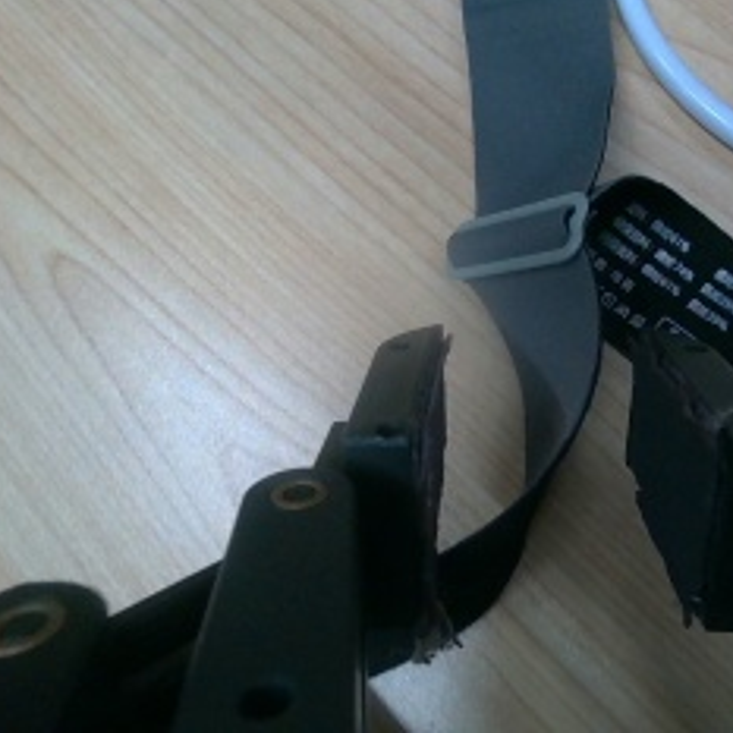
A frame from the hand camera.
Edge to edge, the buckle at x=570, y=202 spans 1.0cm.
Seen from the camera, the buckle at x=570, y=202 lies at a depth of 10.8cm.
